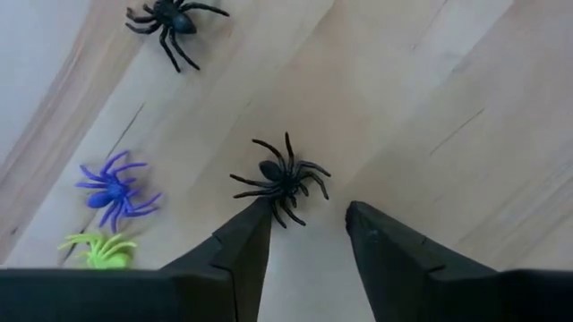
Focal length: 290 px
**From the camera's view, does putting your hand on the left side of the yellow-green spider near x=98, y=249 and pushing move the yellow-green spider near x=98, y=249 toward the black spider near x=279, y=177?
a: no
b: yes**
b

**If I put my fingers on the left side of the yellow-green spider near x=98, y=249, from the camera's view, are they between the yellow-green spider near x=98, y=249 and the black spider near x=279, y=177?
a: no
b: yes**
a

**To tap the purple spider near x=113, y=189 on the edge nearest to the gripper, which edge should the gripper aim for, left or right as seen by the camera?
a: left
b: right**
b

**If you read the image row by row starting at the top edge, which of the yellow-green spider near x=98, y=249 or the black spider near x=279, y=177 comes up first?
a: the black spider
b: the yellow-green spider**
a

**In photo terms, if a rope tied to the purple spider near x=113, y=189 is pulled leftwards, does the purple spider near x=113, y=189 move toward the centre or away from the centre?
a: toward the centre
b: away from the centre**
b

